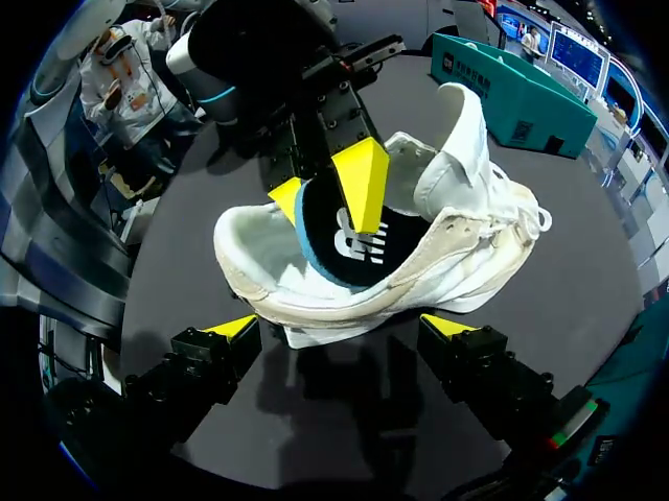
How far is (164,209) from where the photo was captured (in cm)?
28.8

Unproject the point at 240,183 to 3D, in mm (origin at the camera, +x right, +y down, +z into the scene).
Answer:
(-140, -81, 287)

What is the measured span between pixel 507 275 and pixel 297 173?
0.18 m

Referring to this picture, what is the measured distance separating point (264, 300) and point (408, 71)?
68.4 centimetres

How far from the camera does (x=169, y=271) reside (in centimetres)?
22.6

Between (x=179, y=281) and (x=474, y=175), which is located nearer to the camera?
(x=474, y=175)

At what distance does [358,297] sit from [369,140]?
0.07 m

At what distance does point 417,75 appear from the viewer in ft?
1.51

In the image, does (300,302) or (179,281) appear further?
(179,281)

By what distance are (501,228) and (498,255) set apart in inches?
1.64

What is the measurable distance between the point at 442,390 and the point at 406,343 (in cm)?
5.7

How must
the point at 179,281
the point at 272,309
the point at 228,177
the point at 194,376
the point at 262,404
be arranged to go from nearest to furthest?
the point at 194,376 → the point at 272,309 → the point at 262,404 → the point at 179,281 → the point at 228,177

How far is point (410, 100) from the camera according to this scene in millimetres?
370

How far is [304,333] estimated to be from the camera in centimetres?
15.9

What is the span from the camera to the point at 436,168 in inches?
3.17

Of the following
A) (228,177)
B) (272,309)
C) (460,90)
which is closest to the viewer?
(460,90)

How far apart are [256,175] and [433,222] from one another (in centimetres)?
26.6

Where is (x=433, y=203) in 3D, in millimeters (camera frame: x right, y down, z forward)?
(41, -16, 91)

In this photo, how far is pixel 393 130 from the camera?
1.026 ft

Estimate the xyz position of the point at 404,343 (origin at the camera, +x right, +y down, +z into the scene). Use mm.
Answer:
(55, 87, 166)

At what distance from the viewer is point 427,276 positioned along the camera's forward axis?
107 millimetres

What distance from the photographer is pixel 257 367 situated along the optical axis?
16.6 cm

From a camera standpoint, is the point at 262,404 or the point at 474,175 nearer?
the point at 474,175
